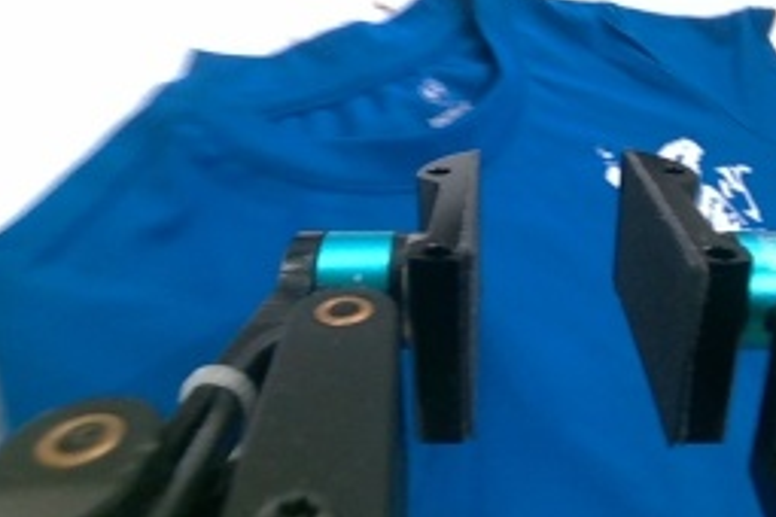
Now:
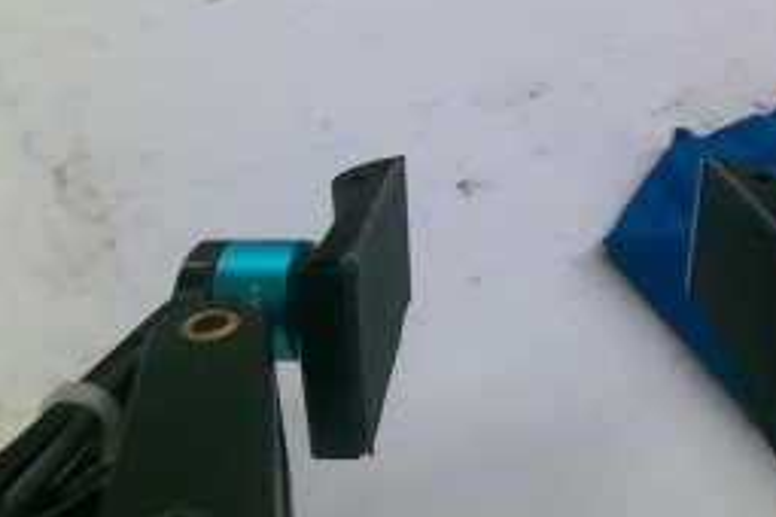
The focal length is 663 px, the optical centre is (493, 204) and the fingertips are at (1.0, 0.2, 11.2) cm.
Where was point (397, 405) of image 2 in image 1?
out of view
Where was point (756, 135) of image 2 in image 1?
[350, 53]
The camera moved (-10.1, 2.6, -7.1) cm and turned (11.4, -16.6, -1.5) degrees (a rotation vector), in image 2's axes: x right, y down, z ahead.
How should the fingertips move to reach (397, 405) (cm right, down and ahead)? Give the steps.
Same point in image 1: out of view, so can't triangulate
Estimated depth ≈ 17.0 cm
Right of the camera = (x - centre x) · depth / focal length = (397 - 493) · 17.0 / 663 = -2.5 cm
Down from the camera = (y - centre y) · depth / focal length = (405 - 204) · 17.0 / 663 = 5.2 cm
Offset = (right, down, depth) - fingertips = (-2.5, 5.2, 17.0) - (1.0, 0.2, 11.2) = (-3.5, 5.0, 5.8) cm
Is that point where the fingertips would close? no
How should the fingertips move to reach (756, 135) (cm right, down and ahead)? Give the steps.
Same point in image 1: (350, 53)
Lens distortion: small
Corrected for the turn = (350, 53) rotated by (-11.4, 16.6, 1.5) degrees = (548, 189)
Parallax in x = 548 - 756 = -208 px
Pixels from centre = 548 - 493 = 55 px
Depth = (focal length · move right - pixels from centre · move ahead) / parallax = (663 · (-10.1) - 55 · (-7.1)) / (-208) = (-6696.3 - (-390.5)) / (-208) = -6305.8 / (-208) = 30.3 cm
Right of the camera = (x - centre x) · depth / focal length = (756 - 493) · 30.3 / 663 = 12.0 cm
Down from the camera = (y - centre y) · depth / focal length = (135 - 204) · 30.3 / 663 = -3.2 cm
Offset = (right, down, depth) - fingertips = (12.0, -3.2, 30.3) - (1.0, 0.2, 11.2) = (11.0, -3.4, 19.1) cm
Is that point where the fingertips would close? no
